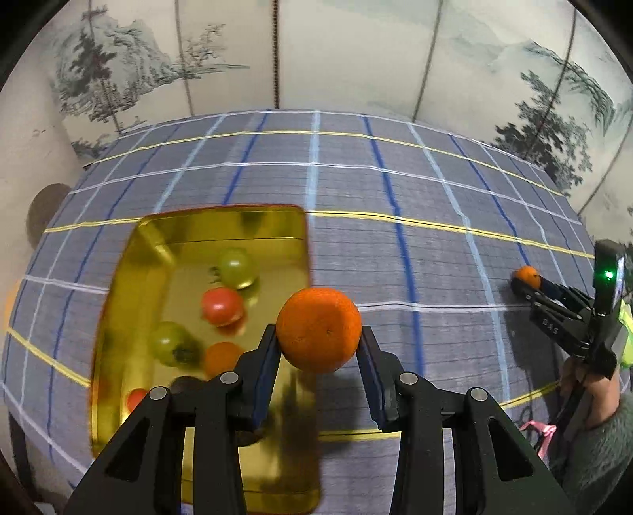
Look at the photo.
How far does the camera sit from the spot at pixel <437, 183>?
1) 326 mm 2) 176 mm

1

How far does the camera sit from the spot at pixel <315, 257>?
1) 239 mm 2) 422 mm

1

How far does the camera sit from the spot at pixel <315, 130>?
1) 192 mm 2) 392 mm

2

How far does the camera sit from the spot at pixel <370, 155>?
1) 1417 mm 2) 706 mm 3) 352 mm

3

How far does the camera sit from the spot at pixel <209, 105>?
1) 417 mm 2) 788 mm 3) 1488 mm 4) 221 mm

2

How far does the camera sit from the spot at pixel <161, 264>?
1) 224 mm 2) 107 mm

1

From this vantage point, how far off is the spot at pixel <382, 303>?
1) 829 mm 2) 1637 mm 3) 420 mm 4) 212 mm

4

